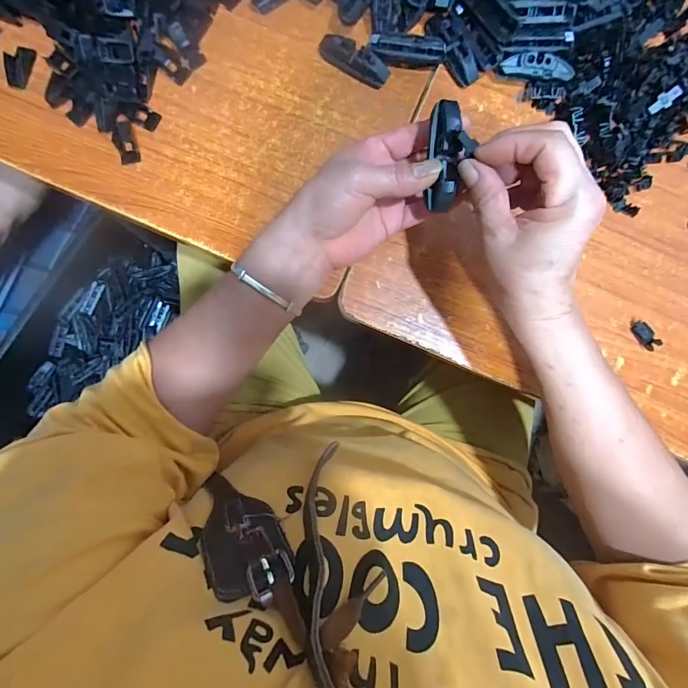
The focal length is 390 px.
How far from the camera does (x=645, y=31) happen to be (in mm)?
377

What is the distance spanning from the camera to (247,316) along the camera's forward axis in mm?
295

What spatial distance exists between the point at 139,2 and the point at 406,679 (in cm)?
55.0

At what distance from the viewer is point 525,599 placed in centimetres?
21.1

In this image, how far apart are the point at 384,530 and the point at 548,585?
0.094m

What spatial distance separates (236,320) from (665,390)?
0.405 m

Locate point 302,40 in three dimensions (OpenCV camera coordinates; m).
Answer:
(-0.042, -0.304, 0.390)

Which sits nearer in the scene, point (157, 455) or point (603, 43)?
point (157, 455)

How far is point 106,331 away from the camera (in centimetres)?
70.8

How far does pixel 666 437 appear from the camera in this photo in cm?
37.7

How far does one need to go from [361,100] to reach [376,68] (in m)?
0.029

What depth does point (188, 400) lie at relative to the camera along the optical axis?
0.946 ft

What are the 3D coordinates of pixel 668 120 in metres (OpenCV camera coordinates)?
(0.312, -0.214, 0.373)

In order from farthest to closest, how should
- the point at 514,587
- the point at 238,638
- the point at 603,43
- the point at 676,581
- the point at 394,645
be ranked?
1. the point at 603,43
2. the point at 676,581
3. the point at 514,587
4. the point at 394,645
5. the point at 238,638

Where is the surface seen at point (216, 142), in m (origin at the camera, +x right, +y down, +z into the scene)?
(-0.126, -0.199, 0.383)

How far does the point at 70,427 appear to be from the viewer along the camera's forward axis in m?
0.271

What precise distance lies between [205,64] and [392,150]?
23.3 centimetres

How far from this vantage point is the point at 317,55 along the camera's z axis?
0.390 metres

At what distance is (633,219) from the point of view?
38.1 cm

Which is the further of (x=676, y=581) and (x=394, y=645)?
(x=676, y=581)

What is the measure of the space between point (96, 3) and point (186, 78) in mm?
94

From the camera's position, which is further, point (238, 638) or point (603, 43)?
point (603, 43)

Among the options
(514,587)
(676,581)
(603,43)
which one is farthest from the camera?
(603,43)
